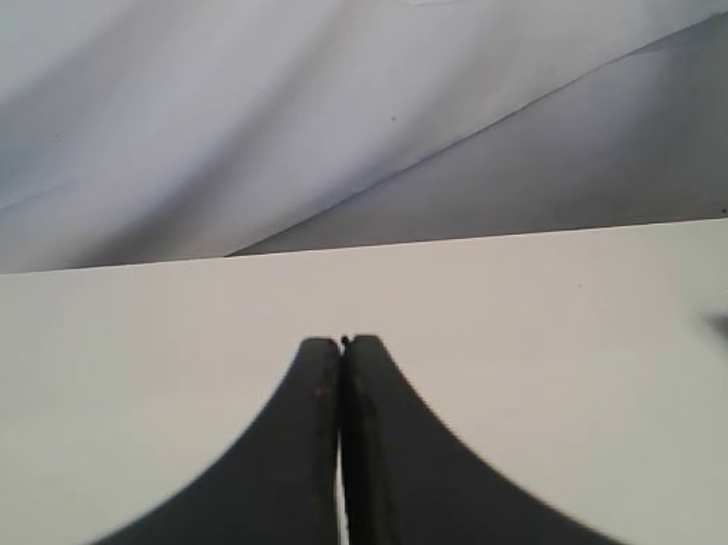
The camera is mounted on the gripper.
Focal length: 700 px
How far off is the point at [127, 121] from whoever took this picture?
Looks like 89.6 cm.
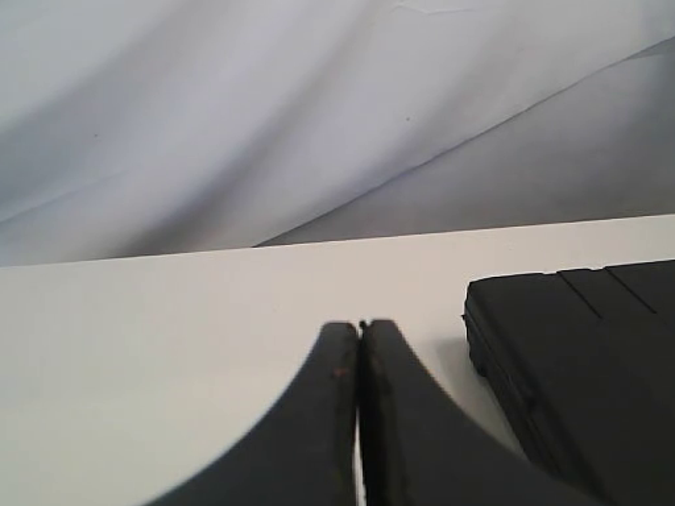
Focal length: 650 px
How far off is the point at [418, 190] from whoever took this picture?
Looks like 101.4 cm.
